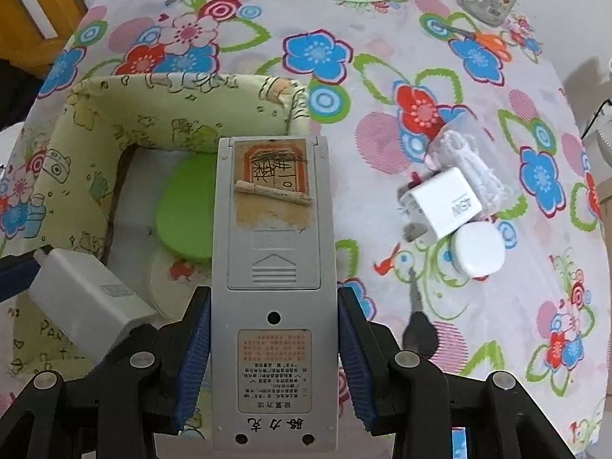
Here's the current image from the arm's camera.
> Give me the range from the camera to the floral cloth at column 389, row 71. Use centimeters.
About 31.8 centimeters.
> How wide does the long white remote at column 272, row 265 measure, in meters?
About 0.043 meters.
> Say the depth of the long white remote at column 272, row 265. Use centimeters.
About 11.3 centimeters.
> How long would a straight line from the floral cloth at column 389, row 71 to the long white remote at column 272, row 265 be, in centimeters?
About 29.3 centimeters.
